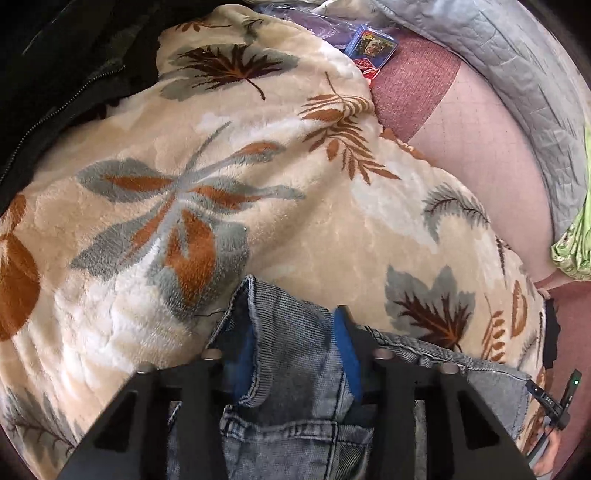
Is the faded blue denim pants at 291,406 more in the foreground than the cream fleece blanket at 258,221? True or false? True.
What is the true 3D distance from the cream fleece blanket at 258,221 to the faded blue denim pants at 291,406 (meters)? The cream fleece blanket at 258,221 and the faded blue denim pants at 291,406 are 0.101 meters apart.
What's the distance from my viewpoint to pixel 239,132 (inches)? From the lens, pixel 239,132 is about 6.2 inches away.
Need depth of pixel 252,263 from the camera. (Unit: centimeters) The estimated depth of pixel 252,263 from the camera is 12.2 centimeters.
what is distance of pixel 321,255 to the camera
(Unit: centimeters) The range from the camera to pixel 321,255 is 15.8 centimeters.
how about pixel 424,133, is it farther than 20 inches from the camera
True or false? False.
